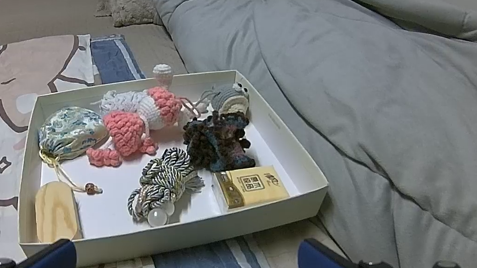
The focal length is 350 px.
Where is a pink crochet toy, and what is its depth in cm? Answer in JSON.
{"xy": [130, 113], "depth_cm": 43.3}
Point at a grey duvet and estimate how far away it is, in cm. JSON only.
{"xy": [420, 105], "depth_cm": 33.3}
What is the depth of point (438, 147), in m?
0.284
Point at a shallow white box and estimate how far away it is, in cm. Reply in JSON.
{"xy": [111, 237], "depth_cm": 29.1}
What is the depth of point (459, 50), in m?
0.442
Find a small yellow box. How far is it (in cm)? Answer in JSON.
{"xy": [238, 189], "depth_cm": 36.7}
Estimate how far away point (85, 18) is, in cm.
90.4
